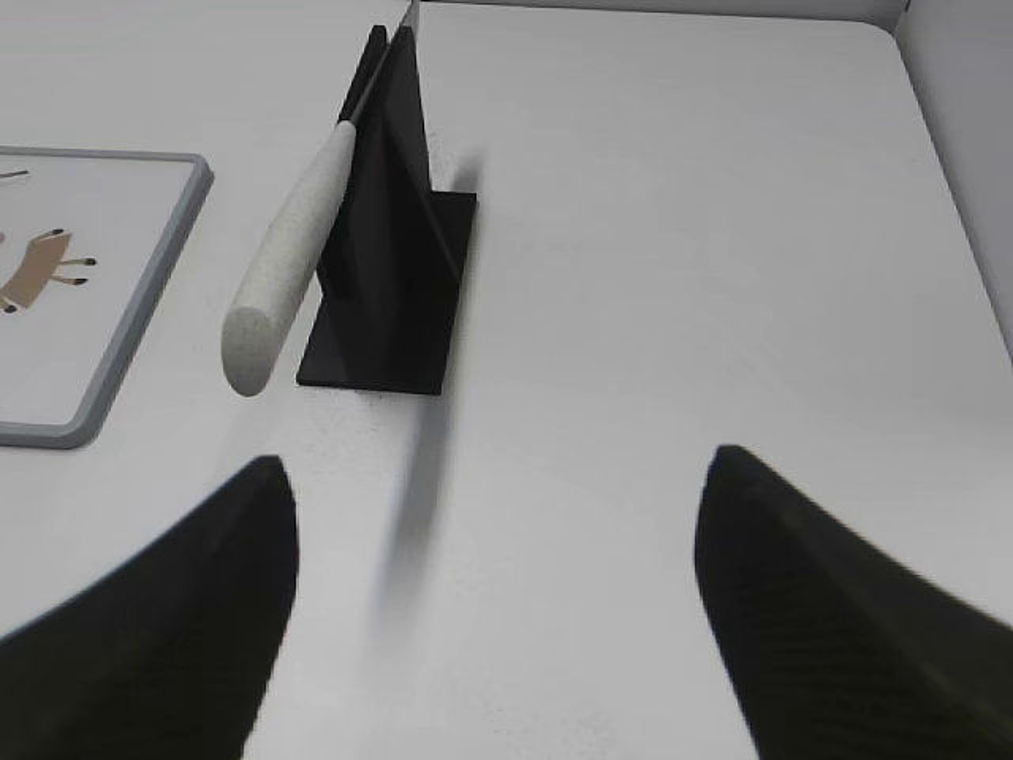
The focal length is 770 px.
**Which side of the frame, left or right, is free of the handle?**
right

**Mirror this picture across its horizontal midline: is the handle now left or right of centre?**
left

